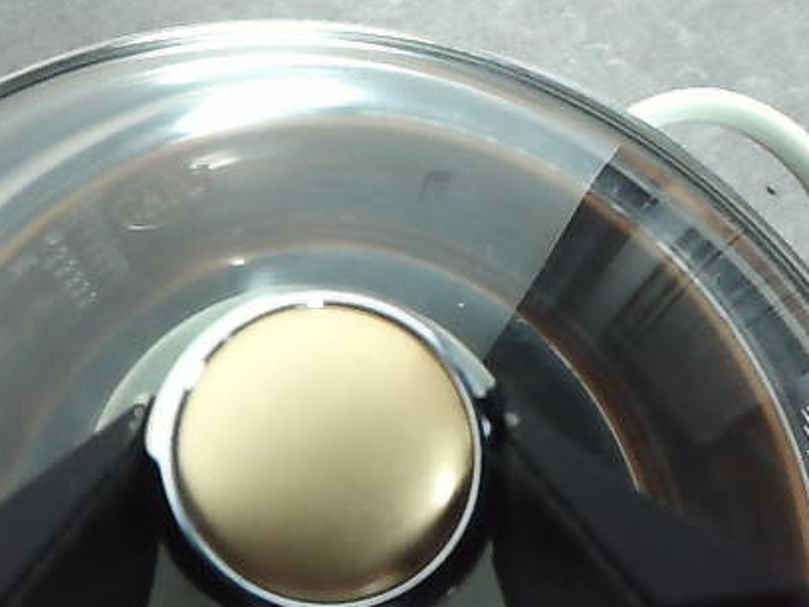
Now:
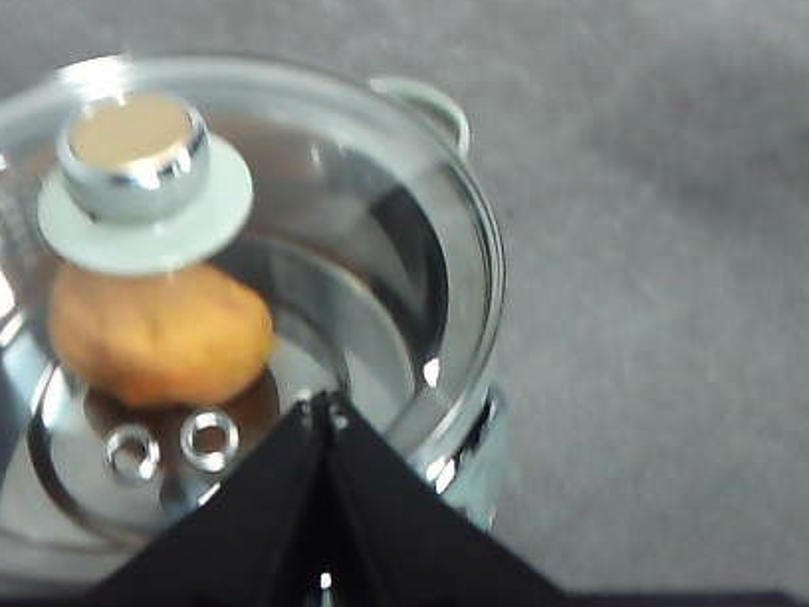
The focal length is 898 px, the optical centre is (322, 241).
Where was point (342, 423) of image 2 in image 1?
on the gripper
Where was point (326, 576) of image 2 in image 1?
on the gripper
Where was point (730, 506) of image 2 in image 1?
out of view
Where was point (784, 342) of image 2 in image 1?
out of view
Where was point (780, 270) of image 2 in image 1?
out of view
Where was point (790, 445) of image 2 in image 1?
out of view
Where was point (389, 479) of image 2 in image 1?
on the gripper
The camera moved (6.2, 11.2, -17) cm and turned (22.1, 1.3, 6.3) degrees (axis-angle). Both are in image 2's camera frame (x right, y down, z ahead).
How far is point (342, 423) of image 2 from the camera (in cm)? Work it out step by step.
Match in image 1: it moves with the camera, so can't triangulate
Depth ≈ 11.8 cm
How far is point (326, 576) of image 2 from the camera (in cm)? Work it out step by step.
Match in image 1: it moves with the camera, so can't triangulate
Depth ≈ 11.8 cm
